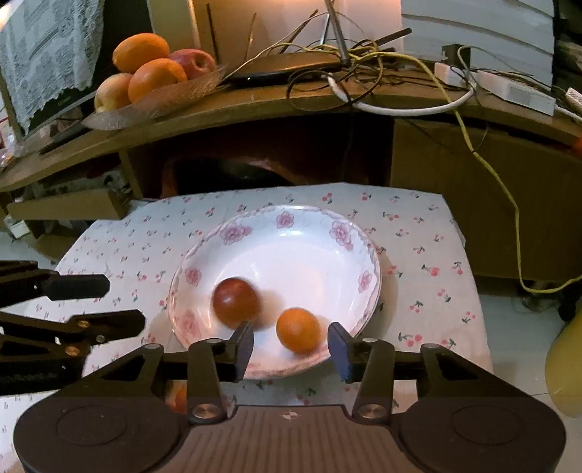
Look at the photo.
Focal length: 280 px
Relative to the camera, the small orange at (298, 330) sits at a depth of 18.4 cm.
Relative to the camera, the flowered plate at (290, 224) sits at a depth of 29.1 cm.
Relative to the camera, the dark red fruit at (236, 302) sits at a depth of 21.1 cm.
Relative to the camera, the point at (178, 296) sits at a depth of 23.1 cm.
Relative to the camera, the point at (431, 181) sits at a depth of 32.3 cm.
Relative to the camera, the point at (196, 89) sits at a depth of 32.4 cm.
